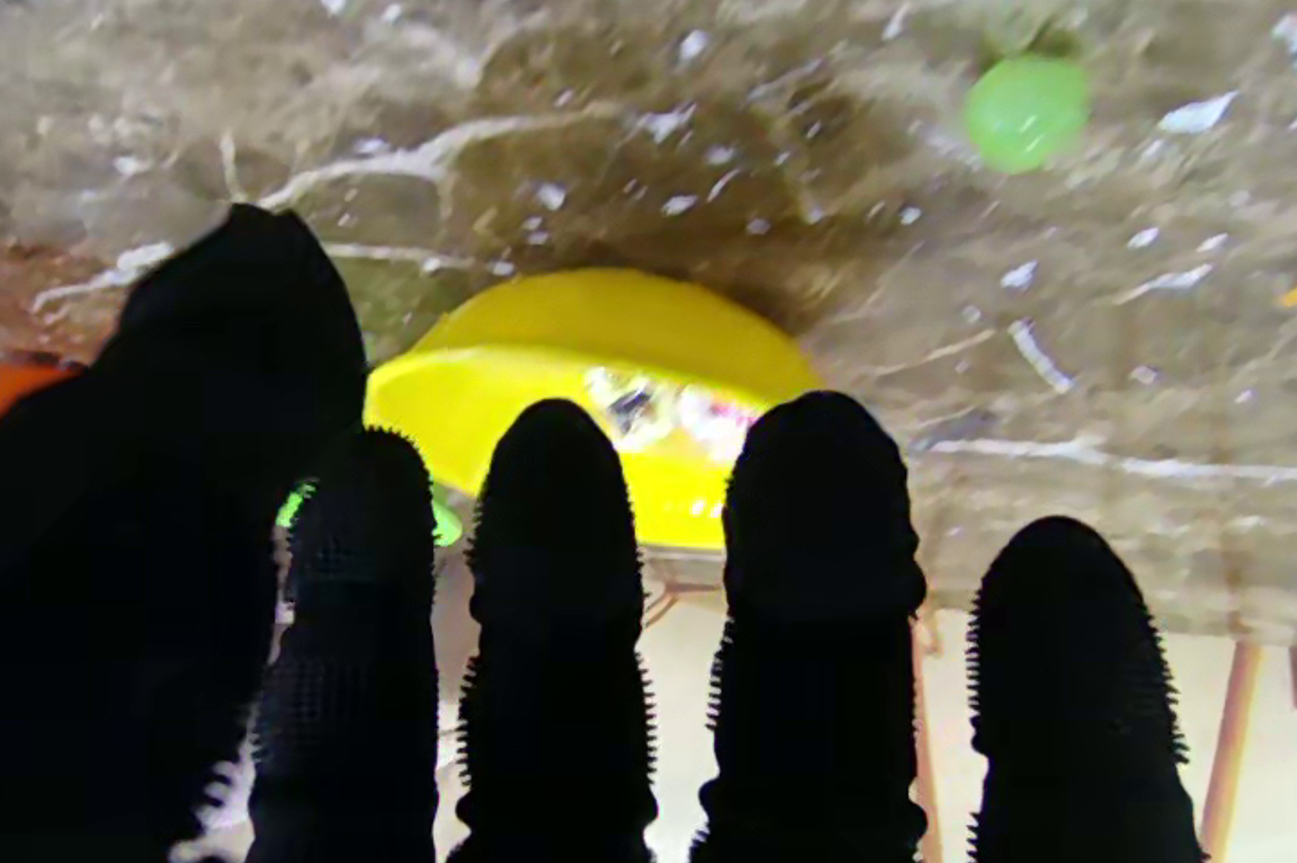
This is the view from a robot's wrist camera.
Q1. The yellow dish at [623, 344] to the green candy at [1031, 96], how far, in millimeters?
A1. 96 mm

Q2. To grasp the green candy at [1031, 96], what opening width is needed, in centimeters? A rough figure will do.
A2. 2 cm

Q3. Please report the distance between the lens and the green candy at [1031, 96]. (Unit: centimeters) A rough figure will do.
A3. 16 cm

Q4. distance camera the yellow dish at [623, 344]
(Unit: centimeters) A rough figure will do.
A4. 23 cm

